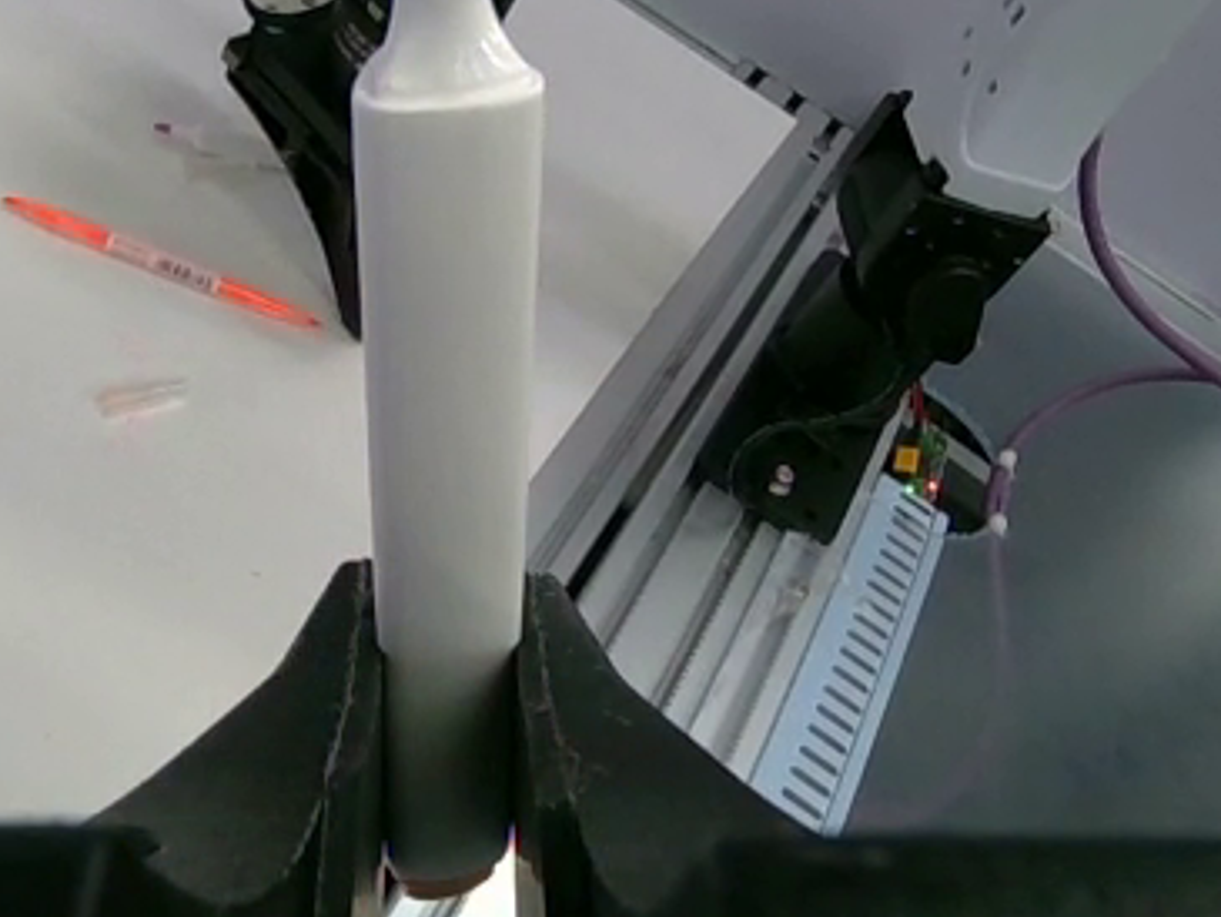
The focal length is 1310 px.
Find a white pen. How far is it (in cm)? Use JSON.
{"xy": [446, 279], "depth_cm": 9.2}
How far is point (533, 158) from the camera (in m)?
0.09
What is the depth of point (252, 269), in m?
0.56
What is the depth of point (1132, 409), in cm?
73.9
